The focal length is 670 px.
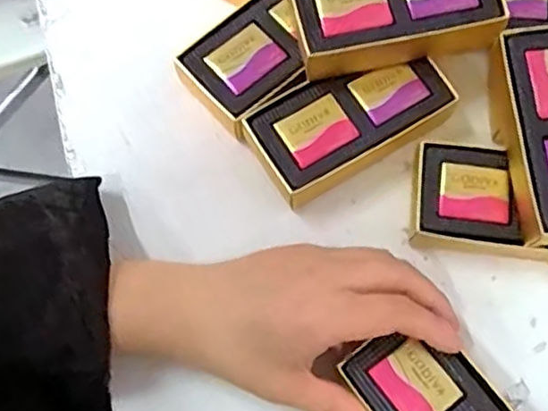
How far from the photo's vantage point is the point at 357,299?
323 mm

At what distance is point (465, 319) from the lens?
0.370 meters

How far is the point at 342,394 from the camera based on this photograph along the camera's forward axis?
1.092 feet

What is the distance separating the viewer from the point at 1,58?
0.779 metres

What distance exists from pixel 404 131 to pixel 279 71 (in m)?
0.081

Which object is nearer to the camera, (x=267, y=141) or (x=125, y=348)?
(x=125, y=348)

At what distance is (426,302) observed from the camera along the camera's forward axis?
335 mm

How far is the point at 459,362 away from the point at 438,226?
7.3 centimetres

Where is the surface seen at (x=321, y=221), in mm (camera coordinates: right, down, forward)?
(28, 9, 398)

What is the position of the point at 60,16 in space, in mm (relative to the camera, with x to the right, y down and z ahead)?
(-137, -122, 441)

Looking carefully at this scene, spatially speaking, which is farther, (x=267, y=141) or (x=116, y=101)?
(x=116, y=101)

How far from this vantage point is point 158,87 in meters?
0.423

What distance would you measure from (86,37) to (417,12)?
0.211 m

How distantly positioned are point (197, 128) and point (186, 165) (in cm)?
2.5

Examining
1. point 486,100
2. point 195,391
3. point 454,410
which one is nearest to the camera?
point 454,410

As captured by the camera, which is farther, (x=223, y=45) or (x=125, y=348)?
(x=223, y=45)

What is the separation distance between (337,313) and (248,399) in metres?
0.082

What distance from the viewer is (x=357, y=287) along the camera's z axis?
0.326m

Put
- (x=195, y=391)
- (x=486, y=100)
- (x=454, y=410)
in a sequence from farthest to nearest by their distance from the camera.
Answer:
(x=486, y=100), (x=195, y=391), (x=454, y=410)

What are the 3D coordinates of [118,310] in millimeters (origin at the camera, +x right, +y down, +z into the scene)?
(-75, 51, 332)

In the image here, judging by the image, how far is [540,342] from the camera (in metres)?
0.368

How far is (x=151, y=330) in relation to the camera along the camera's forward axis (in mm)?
328

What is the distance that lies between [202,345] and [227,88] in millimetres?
149
